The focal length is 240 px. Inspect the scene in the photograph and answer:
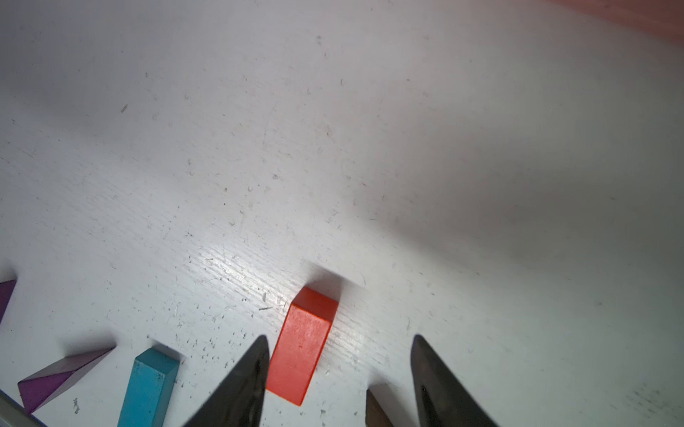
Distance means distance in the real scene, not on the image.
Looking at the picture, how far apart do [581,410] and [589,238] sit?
0.109 metres

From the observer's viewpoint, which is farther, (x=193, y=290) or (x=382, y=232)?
(x=193, y=290)

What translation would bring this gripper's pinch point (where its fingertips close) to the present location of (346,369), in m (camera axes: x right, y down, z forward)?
(0.004, 0.061, 0.087)

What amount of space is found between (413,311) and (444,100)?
0.138 m

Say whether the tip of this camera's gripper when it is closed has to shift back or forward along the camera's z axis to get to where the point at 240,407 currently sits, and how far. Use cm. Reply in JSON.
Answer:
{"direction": "back", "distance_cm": 2.6}

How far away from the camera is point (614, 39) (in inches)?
5.74

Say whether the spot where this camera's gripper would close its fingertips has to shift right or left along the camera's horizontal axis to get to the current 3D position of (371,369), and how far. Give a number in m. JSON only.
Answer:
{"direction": "right", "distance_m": 0.022}

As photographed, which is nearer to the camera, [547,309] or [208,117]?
[547,309]

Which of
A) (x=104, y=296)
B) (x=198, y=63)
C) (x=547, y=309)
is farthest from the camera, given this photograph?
(x=104, y=296)

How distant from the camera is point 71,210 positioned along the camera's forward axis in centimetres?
20.7

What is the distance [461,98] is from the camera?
0.524ft

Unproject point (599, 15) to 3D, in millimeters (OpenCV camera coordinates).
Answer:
(157, -111, 145)

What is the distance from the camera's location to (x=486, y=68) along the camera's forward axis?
0.157 metres

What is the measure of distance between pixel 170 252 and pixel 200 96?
0.119 m

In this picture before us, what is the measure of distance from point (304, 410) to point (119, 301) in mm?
178

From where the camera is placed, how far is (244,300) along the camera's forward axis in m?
0.190

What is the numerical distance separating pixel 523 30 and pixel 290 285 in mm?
225

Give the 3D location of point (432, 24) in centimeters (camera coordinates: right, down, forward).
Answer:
(6.1, -11.6, 16.0)

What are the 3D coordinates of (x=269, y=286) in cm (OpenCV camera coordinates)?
(-5.5, 5.4, 18.6)

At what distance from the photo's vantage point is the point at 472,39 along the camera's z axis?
0.514 ft

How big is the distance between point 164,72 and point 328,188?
15.5 centimetres

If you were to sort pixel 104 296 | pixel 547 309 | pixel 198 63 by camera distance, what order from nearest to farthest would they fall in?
pixel 547 309 → pixel 198 63 → pixel 104 296

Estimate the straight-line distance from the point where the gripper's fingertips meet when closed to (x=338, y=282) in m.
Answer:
0.083

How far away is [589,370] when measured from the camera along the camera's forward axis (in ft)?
0.520

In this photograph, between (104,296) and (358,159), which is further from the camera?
(104,296)

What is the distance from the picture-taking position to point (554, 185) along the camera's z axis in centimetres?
15.5

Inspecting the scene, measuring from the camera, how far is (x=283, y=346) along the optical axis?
0.518 ft
